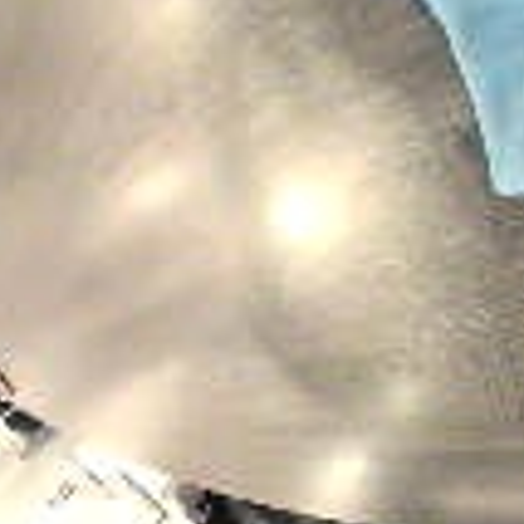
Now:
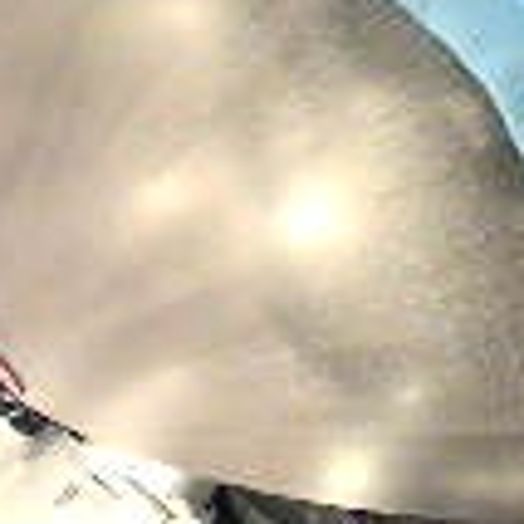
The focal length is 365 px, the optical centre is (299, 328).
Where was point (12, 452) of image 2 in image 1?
[8, 452]
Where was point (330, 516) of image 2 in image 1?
[323, 522]
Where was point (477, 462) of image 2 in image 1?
[468, 473]
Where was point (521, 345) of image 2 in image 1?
[512, 352]
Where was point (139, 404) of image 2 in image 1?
[126, 406]
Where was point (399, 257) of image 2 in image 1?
[382, 257]
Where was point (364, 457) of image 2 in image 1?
[353, 468]
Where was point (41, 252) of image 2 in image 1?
[25, 252]
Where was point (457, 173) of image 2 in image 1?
[445, 168]
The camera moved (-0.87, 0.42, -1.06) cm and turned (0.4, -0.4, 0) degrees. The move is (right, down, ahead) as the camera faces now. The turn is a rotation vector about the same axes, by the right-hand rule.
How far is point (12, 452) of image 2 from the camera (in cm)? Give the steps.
Same point in image 1: (8, 452)
Lens distortion: too large to triangulate
Depth by eye ≈ 354.6 cm
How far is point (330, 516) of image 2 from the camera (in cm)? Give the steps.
Same point in image 1: (323, 522)
Lens distortion: too large to triangulate
Depth by eye ≈ 112.6 cm
